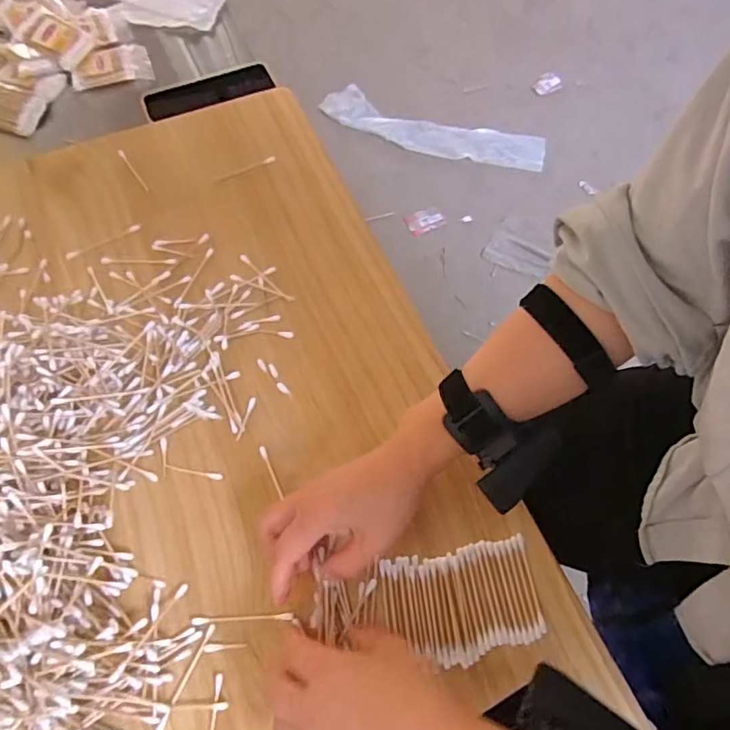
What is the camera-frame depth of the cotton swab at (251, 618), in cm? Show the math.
Opposite edges: (202, 619), (293, 618)
Physical size across the view ~ 6.5 cm
Size in pixels = sqrt((293 - 202)**2 + (619 - 618)**2) = 91 px
Focal length ~ 540 px
Distance = focal length * physical size / size in pixels = 540 * 6.5 / 91 = 38.6 cm
